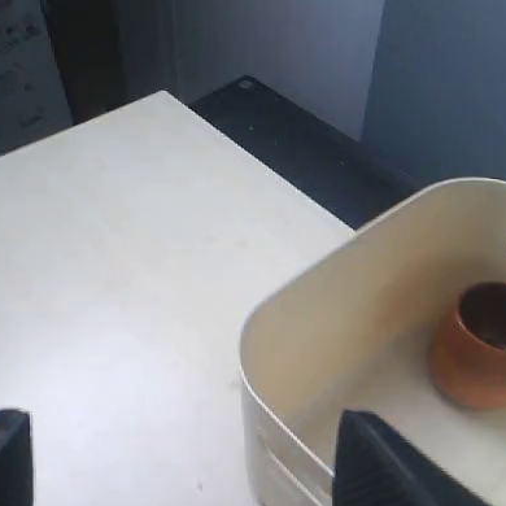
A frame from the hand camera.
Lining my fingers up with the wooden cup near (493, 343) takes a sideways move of 213 millimeters right.
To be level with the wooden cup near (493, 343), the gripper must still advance 298 millimeters.
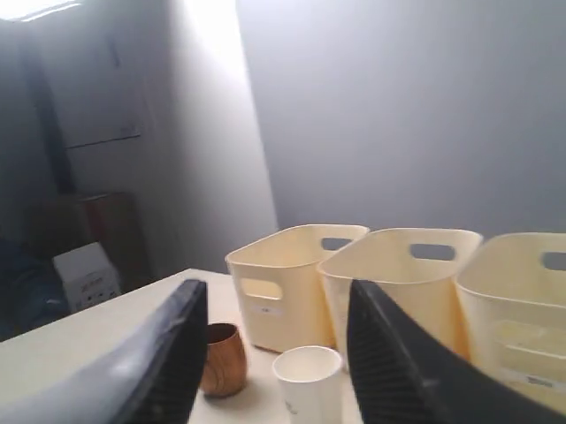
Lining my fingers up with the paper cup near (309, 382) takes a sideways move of 30 millimeters right.
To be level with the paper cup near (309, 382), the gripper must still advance 236 millimeters.
